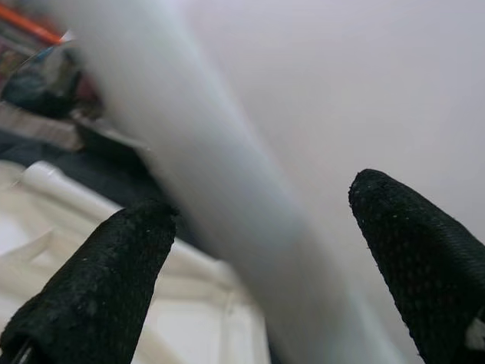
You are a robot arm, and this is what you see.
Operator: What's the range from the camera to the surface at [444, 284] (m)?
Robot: 0.062 m
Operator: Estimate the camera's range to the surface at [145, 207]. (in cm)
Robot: 9.0 cm
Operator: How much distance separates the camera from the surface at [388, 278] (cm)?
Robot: 7.9 cm
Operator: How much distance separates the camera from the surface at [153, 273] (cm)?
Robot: 8.5 cm
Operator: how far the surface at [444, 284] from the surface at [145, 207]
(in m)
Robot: 0.075 m
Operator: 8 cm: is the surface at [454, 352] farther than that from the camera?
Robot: no
